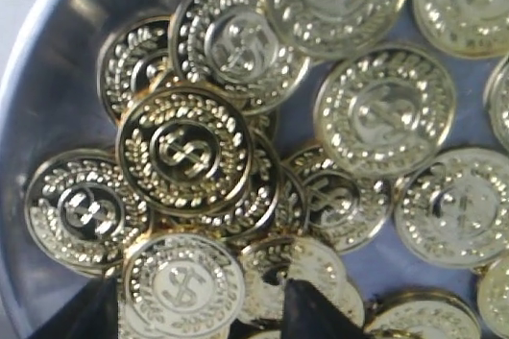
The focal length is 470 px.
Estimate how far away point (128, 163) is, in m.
0.121
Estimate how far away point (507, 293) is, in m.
0.131
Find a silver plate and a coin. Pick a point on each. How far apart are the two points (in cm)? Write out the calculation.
Silver plate: pixel (51, 114), depth ~ 12.0 cm
Coin: pixel (386, 103), depth ~ 11.7 cm
Offset in the image plane ~ 8.3 cm
Depth offset = 12.0 - 11.7 = 0.3 cm
Total distance = sqrt(offset in the image plane**2 + depth offset**2) = sqrt(8.3**2 + 0.3**2) = 8.3 cm
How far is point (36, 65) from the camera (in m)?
0.114
